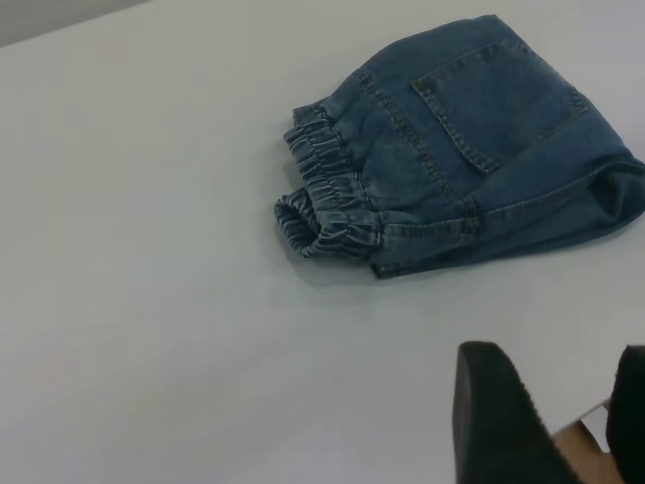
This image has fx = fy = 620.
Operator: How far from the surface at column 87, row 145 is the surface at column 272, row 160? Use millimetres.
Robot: 164 millimetres
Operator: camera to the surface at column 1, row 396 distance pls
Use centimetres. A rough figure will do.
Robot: 42 centimetres
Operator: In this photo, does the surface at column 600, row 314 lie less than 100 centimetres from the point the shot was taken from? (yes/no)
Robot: Yes
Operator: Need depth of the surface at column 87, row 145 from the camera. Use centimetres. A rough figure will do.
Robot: 55 centimetres
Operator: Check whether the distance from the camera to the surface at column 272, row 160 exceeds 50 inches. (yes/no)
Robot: No
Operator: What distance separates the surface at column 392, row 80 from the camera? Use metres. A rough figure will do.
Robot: 0.55 metres
